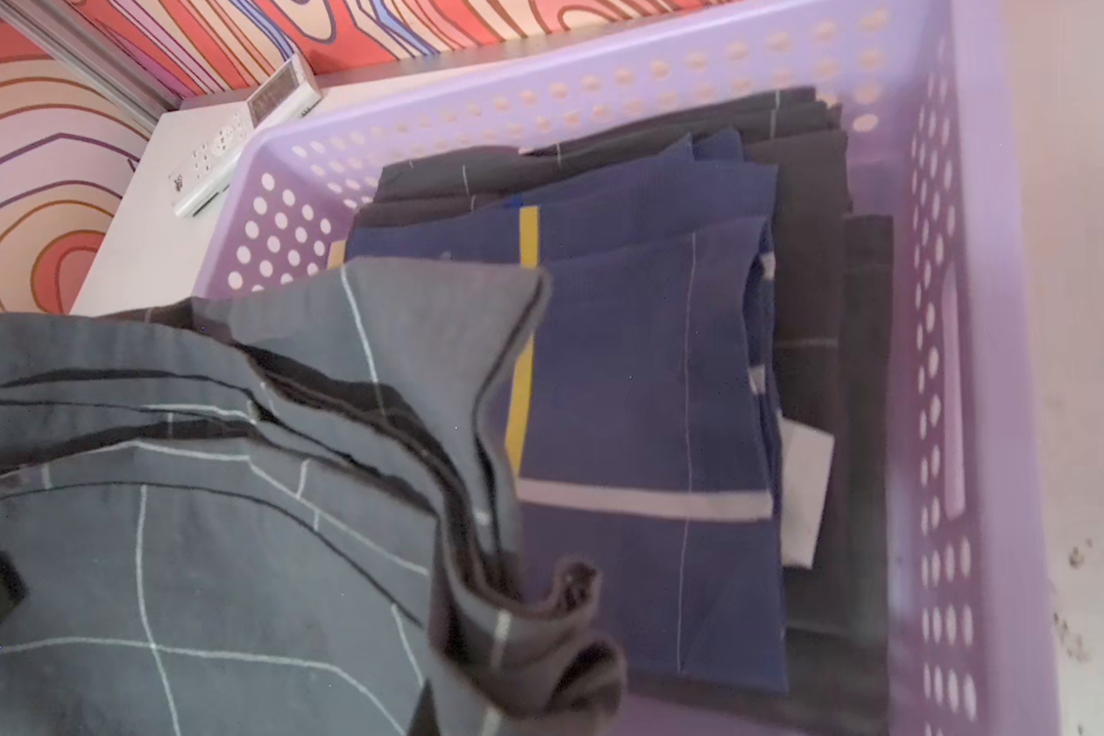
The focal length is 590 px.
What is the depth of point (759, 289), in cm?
20.2
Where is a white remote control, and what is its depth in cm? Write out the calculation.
Location: (289, 95)
Edges: (171, 201), (310, 71)
Size in pixels = sqrt((310 - 171)^2 + (201 - 71)^2) = 190 px
True size ≈ 15.8 cm
Distance from the camera = focal length * true size / size in pixels = 590 * 15.8 / 190 = 49.1 cm
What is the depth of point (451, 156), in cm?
30.0
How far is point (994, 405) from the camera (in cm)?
14.1
